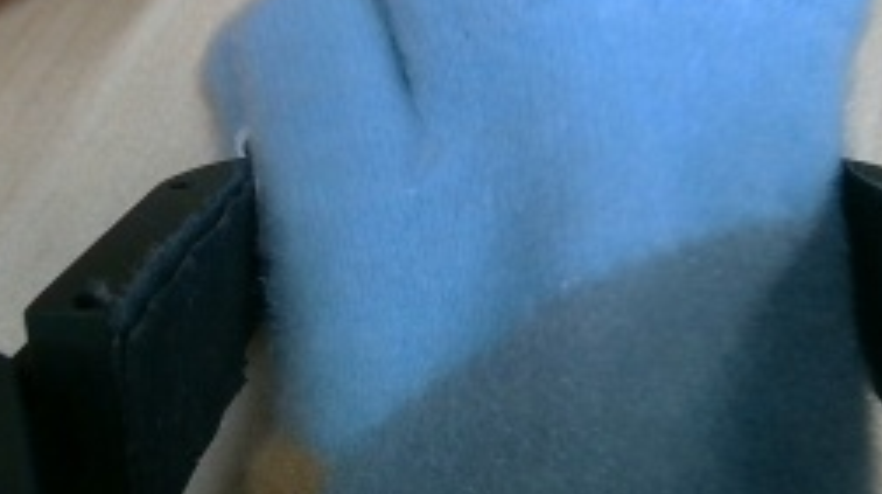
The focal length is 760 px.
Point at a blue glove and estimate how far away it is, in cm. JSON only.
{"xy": [554, 141], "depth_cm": 8.4}
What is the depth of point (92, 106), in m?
0.109
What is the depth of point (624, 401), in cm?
7.5
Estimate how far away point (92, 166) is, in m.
0.108
